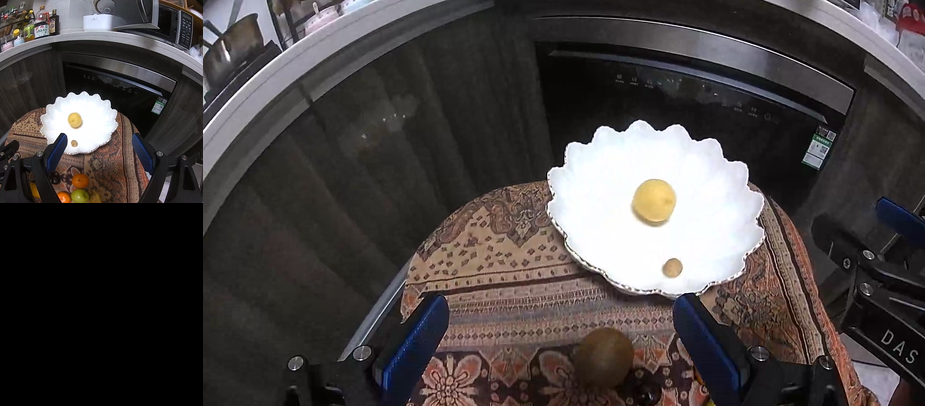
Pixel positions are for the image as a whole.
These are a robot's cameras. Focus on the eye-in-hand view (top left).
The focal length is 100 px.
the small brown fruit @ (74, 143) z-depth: 28.0 cm
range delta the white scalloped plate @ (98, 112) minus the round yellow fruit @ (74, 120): 6.4 cm
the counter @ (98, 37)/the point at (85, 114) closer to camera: the counter @ (98, 37)
